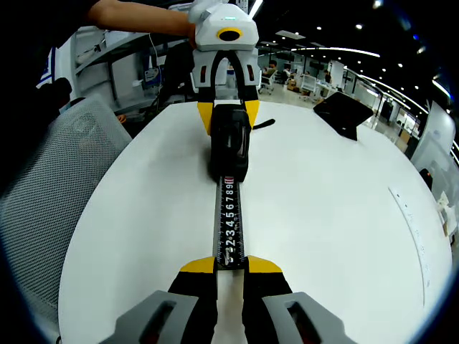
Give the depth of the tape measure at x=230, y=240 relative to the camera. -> Approx. 12.8 cm
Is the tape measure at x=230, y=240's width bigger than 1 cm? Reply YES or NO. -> YES
